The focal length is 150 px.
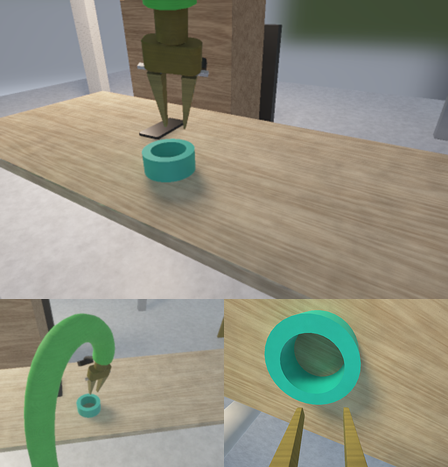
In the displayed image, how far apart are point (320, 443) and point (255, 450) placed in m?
0.839

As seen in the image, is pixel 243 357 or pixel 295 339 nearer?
pixel 295 339

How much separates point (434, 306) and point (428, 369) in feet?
0.266

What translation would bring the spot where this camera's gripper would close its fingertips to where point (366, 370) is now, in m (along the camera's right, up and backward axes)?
(0.057, 0.042, -0.094)

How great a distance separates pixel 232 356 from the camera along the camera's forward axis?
227 mm

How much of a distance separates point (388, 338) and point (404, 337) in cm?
1.9

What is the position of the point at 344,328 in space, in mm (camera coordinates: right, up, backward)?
(9, 54, -145)

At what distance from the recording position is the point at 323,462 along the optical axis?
1.725 meters

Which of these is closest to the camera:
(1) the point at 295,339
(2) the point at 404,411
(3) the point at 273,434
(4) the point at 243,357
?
(1) the point at 295,339

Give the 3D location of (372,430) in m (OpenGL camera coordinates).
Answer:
(0.069, -0.092, -0.279)

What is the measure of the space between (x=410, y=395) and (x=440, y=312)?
12.0 cm

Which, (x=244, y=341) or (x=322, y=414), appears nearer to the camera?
(x=244, y=341)

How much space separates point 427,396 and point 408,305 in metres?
0.139

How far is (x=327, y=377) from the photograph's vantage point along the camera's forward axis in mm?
225

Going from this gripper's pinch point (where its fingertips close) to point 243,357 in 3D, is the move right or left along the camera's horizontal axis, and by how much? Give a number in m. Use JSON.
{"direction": "left", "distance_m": 0.133}

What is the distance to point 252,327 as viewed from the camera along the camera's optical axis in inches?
7.93

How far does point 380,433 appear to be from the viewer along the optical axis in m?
0.281

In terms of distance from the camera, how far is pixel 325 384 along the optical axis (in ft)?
0.674

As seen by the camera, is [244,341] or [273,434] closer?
[244,341]

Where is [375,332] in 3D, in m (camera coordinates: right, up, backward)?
(0.051, 0.066, -0.190)

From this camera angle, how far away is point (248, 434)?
5.231ft

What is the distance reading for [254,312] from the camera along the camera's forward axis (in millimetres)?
191

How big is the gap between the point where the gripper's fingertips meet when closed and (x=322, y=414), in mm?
151

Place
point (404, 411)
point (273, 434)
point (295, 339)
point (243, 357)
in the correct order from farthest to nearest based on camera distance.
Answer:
point (273, 434) > point (404, 411) > point (243, 357) > point (295, 339)

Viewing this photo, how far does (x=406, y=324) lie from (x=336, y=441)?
24.5 cm

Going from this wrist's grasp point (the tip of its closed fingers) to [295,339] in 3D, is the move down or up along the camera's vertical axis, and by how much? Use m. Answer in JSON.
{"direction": "up", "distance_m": 0.084}

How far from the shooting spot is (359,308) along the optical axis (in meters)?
0.177
